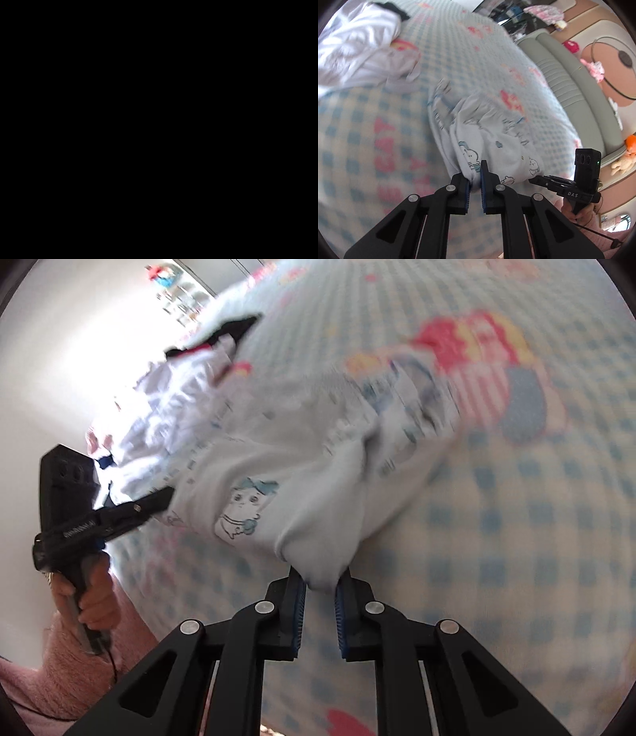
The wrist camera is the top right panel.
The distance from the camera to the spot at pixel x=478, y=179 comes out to 10.1 cm.
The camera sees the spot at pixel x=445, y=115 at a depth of 16.5 cm.
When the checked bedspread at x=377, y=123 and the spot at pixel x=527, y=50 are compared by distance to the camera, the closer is the checked bedspread at x=377, y=123.
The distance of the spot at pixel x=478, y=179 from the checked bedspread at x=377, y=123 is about 12.5 cm.
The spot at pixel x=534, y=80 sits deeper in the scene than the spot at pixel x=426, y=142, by 49.0 cm.
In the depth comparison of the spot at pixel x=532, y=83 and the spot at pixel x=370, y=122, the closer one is the spot at pixel x=370, y=122.
